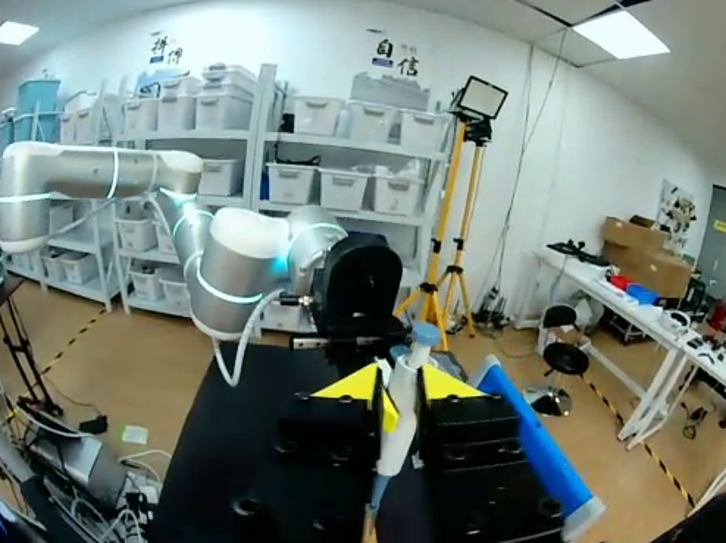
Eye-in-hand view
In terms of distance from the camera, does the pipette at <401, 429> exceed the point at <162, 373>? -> No
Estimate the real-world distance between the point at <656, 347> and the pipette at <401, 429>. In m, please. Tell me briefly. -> approx 3.71 metres
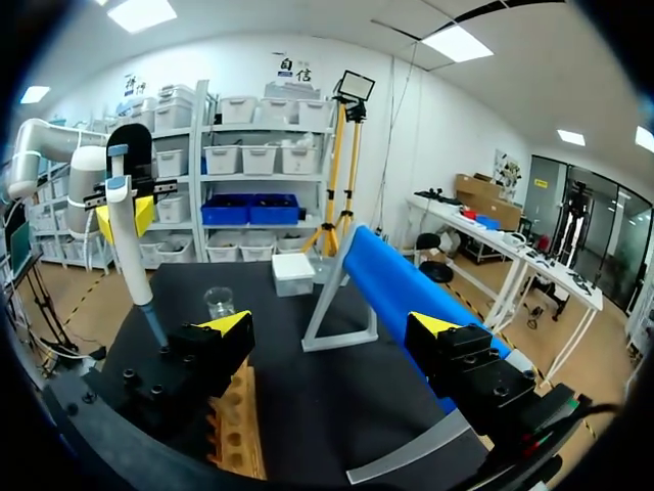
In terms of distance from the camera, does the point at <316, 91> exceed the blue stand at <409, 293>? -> Yes
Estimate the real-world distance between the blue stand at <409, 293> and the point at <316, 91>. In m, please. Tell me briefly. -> approx 2.39 metres
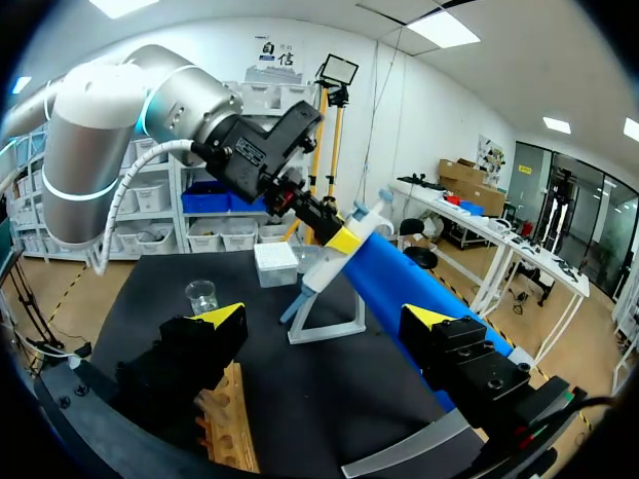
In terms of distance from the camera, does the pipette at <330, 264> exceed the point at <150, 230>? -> No
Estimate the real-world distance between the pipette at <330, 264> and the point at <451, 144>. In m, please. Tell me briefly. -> approx 3.58 metres
